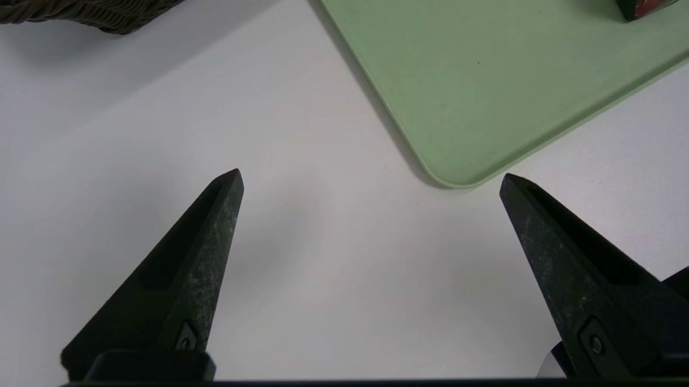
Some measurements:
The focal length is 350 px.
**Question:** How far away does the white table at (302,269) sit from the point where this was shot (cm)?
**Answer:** 28.8

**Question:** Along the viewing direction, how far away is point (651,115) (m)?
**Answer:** 0.283

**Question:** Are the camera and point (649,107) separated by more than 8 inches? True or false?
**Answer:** True

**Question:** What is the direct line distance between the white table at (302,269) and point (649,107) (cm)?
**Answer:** 31.7

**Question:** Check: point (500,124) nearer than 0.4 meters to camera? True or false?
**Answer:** True

